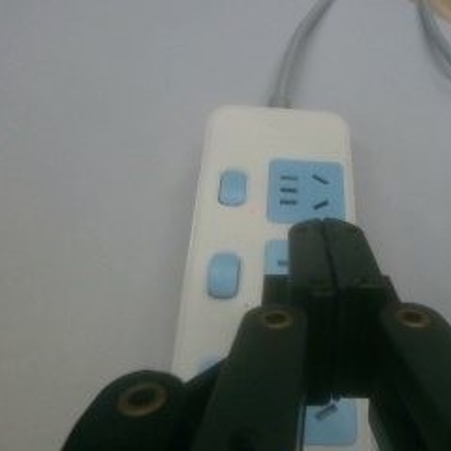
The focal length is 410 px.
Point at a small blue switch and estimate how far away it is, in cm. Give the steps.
Position in the image: (226, 262)
Edges: (224, 252), (224, 297)
Span in pixels = 297 - 252 = 45 px
Real span ≈ 1.8 cm
Depth = focal length · real span / span in pixels = 410 · 1.8 / 45 = 16.4 cm
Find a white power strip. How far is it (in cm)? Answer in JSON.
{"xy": [275, 171], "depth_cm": 18.8}
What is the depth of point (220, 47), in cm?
26.6
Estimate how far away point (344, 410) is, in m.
0.140
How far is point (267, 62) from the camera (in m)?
0.263
